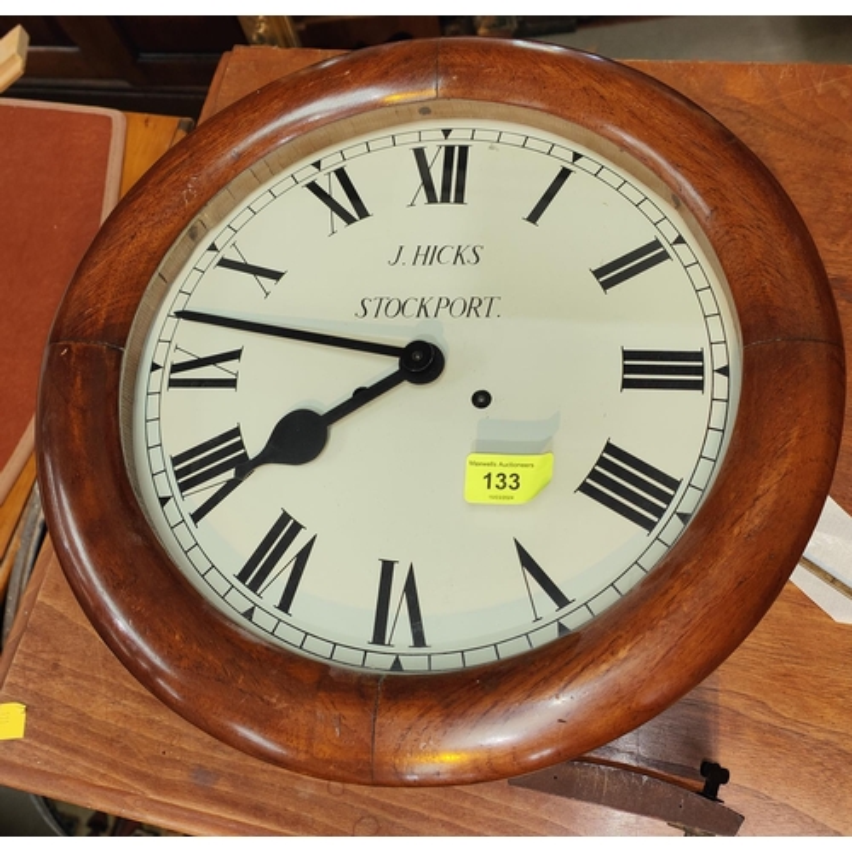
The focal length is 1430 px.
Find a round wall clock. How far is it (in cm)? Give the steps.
Location: (442, 414)
Endpoints: (60, 558), (817, 264)
Size in pixels = √((817 - 60)² + (558 - 264)²) = 812 px
Real size ≈ 39.2 cm
Distance = focal length × real size / size in pixels = 1430 × 39.2 / 812 = 69.0 cm
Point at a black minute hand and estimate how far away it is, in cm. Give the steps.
Location: (290, 333)
Endpoints: (174, 312), (402, 351)
Size in pixels = √((402 - 174)² + (351 - 312)²) = 231 px
Real size ≈ 11.8 cm
Distance = focal length × real size / size in pixels = 1430 × 11.8 / 231 = 73.0 cm
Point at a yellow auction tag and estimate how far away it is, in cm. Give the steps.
Location: (506, 477)
Endpoints: (466, 483), (552, 471)
Size in pixels = √((552 - 466)² + (483 - 471)²) = 87 px
Real size ≈ 4.1 cm
Distance = focal length × real size / size in pixels = 1430 × 4.1 / 87 = 67.4 cm
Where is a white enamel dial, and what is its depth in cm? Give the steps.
Location: (513, 391)
Endpoints: (140, 488), (723, 288)
Size in pixels = √((723 - 140)² + (488 - 288)²) = 616 px
Real size ≈ 30.2 cm
Distance = focal length × real size / size in pixels = 1430 × 30.2 / 616 = 70.1 cm
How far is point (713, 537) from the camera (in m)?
0.626
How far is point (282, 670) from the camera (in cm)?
64.3
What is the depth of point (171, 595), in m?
0.662
